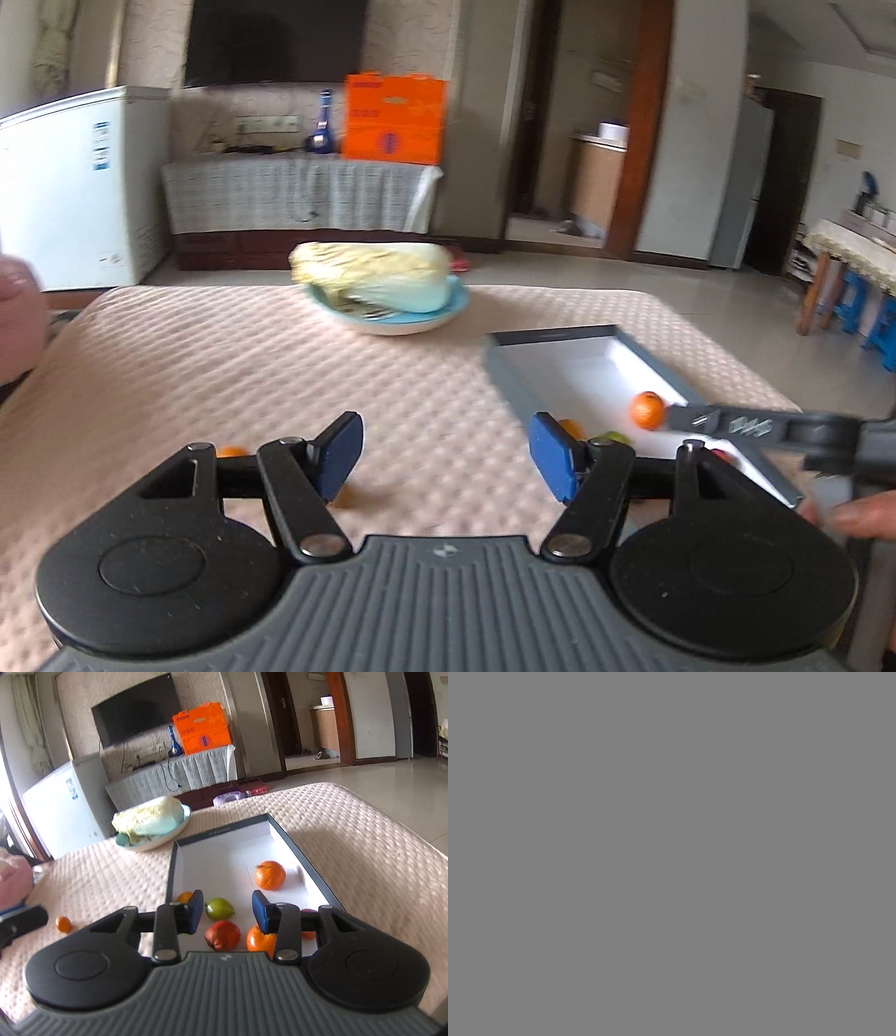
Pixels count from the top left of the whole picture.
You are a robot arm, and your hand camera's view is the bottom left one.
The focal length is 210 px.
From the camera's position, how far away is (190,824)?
491 mm

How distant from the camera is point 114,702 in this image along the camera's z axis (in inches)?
58.63

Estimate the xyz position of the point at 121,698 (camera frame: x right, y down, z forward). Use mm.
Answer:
(-1050, -1446, 1487)

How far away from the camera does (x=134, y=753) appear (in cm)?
188.4

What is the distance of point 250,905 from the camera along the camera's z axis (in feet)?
0.81

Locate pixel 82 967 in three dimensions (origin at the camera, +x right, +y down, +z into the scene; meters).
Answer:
(-0.042, 0.036, 0.041)

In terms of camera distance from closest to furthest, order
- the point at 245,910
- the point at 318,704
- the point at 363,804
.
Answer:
the point at 245,910, the point at 363,804, the point at 318,704

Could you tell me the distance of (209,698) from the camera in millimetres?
1680

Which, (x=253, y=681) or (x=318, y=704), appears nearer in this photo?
(x=253, y=681)

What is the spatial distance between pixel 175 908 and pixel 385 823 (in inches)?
15.40

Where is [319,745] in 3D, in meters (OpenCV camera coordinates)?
(1.518, -1.626, 2.912)

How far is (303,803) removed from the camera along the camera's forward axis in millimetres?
455

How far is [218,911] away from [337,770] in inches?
97.46

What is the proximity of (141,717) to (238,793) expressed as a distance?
1244 mm

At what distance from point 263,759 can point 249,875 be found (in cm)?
199.2

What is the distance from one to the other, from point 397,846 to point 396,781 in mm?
2129

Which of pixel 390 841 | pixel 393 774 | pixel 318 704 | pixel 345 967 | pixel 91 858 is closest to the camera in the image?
pixel 345 967

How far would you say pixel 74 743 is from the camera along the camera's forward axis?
1683 millimetres

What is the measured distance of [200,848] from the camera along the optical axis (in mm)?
361

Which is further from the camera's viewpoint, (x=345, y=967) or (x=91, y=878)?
(x=91, y=878)

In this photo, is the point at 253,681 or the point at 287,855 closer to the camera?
the point at 287,855

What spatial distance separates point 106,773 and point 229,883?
2.27 m

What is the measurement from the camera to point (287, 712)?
9.043 feet
